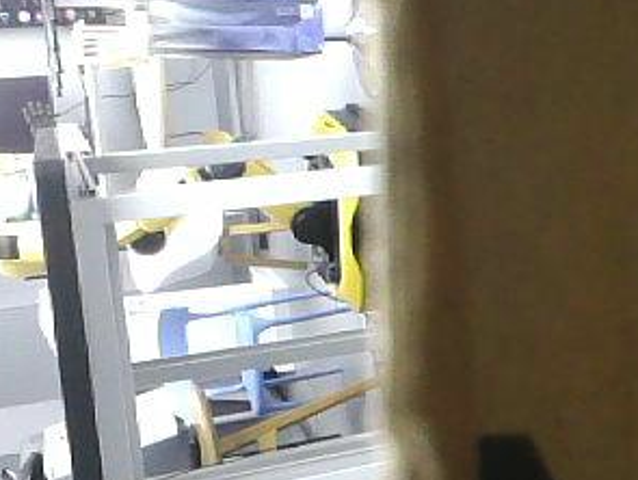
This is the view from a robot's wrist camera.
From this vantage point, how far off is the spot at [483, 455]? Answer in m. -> 0.109 meters.
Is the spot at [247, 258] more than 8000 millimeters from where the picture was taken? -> No.
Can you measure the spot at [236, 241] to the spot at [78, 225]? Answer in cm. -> 342.7 centimeters.
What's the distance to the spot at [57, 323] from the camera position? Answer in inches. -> 71.9 inches.
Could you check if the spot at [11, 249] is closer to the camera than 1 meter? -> No.
